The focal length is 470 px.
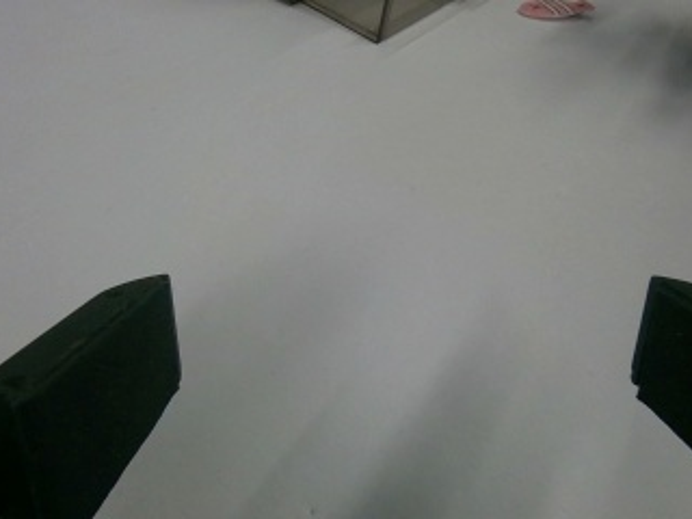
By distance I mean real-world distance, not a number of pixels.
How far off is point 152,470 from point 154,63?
0.683 ft

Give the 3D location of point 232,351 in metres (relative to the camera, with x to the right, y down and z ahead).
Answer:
(-0.037, 0.030, 0.157)

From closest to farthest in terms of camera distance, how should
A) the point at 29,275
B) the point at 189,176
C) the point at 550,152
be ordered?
the point at 29,275 → the point at 189,176 → the point at 550,152

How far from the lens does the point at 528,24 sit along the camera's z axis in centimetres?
32.2

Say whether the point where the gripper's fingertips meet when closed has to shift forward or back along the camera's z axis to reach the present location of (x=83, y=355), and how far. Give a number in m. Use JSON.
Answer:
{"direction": "back", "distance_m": 0.049}

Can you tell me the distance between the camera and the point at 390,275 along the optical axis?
0.181 m

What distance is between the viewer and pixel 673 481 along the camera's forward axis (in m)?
0.142

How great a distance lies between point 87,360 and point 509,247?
6.59 inches

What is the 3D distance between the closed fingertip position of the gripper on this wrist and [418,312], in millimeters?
62

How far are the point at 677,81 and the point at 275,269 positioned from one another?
0.295 m

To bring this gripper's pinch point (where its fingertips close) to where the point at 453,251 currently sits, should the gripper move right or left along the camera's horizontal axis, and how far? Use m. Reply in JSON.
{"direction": "right", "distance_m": 0.030}

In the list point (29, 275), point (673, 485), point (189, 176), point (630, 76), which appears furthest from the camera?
point (630, 76)

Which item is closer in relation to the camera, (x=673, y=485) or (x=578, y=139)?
(x=673, y=485)

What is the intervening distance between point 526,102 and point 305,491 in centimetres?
23.2

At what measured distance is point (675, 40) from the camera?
1.088ft

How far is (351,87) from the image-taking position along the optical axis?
0.835ft

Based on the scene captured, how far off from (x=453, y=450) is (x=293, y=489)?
0.162 ft

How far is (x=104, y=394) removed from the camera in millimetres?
68

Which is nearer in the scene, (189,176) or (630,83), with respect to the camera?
(189,176)

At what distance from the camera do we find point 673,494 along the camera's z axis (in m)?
0.140

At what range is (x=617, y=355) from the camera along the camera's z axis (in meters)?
0.168

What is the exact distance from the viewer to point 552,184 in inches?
8.72

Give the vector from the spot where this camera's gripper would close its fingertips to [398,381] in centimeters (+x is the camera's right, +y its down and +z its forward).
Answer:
(0.4, 3.3, 4.2)

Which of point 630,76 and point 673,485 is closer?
point 673,485

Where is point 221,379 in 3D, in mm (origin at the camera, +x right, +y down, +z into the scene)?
(-39, 38, 151)

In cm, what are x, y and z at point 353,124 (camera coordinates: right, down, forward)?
(0.4, -6.8, 23.6)

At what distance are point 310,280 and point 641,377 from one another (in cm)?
11.5
